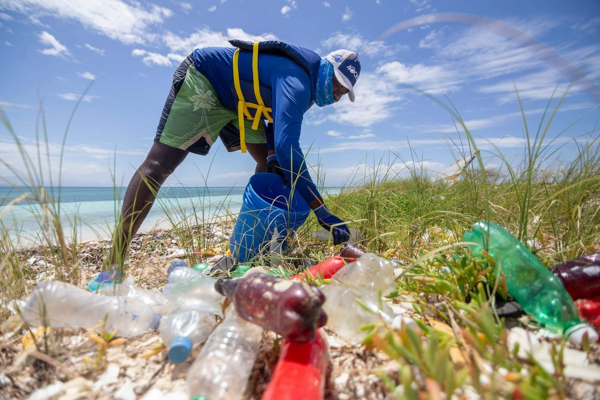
how far away is the plastic bottle near 85,309 from the camera in this shot
Report lengths in m. Roughly is fine. Somewhere near 0.63 m.
Check whether the distance from the camera to the white baseball cap near 345,69 is below 0.63 m. No
I want to know how far the red plastic bottle near 276,304 is from the camera. Report lengths in m. Roughly is fine. Depth: 0.52 m.
